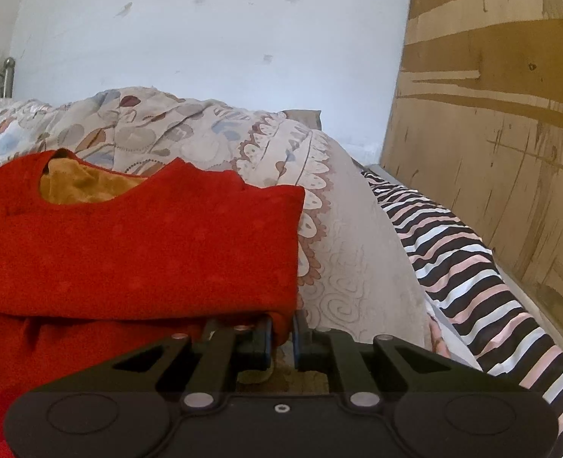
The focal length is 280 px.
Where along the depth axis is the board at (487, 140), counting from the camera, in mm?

The depth is 556 millimetres.

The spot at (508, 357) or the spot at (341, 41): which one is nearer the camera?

The nearer one is the spot at (508, 357).

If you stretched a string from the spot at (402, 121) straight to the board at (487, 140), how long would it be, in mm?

The distance is about 569 millimetres.

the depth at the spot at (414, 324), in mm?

It's 187 millimetres away.

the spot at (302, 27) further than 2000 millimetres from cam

no

